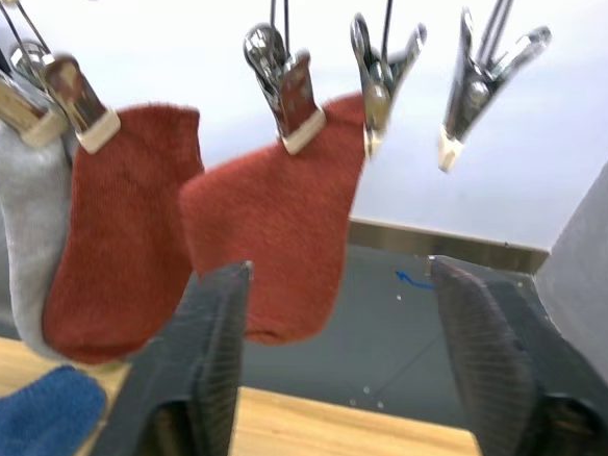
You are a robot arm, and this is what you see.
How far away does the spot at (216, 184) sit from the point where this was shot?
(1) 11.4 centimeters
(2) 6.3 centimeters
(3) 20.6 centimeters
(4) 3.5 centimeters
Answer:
3
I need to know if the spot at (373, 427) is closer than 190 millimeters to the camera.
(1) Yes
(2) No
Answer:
2
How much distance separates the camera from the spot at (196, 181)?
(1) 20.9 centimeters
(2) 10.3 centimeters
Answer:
1
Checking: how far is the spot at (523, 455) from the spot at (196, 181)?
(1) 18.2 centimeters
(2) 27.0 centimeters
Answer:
1
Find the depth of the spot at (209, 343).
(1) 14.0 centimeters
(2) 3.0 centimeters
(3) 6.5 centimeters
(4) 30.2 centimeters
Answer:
3
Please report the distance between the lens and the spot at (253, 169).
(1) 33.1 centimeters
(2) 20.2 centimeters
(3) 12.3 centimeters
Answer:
2
